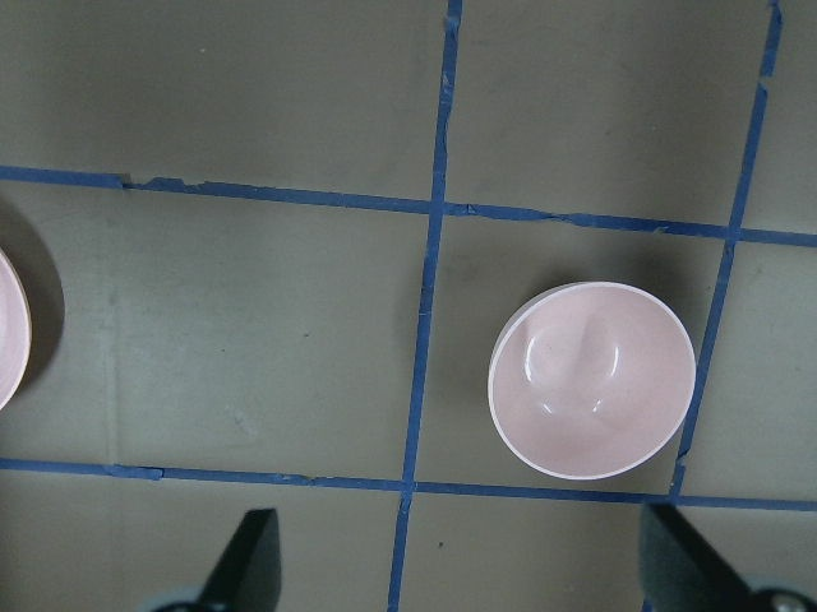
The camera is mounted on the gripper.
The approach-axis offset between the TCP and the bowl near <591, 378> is 32.3 centimetres.
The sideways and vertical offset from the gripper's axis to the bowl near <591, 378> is 13.5 centimetres to the right and 3.1 centimetres down.
